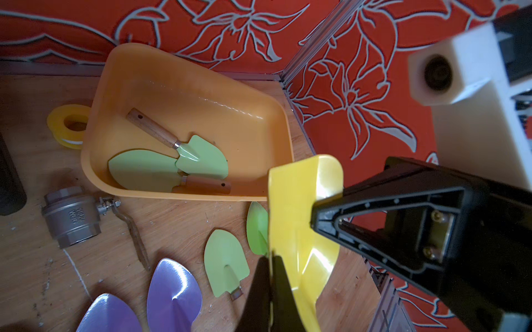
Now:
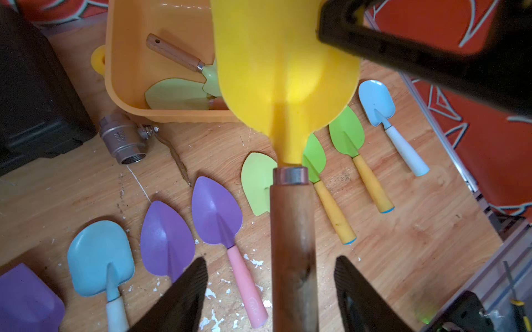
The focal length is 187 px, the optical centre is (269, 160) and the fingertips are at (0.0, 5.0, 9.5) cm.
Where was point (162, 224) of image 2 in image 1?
[108, 324]
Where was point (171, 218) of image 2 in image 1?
[120, 316]
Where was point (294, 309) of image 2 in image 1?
out of view
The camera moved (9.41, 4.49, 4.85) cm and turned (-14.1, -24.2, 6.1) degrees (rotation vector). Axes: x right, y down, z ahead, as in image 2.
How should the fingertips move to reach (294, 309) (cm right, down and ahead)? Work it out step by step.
Same point in image 1: out of view, so can't triangulate
Depth by eye ≈ 8.7 cm
Right of the camera ≈ 1.2 cm
Down from the camera ≈ 6.5 cm
Offset = (right, down, depth) - fingertips = (1.2, 6.5, 8.7) - (0.0, 5.0, 9.5) = (1.2, 1.5, -0.8) cm
Between the fingers? yes
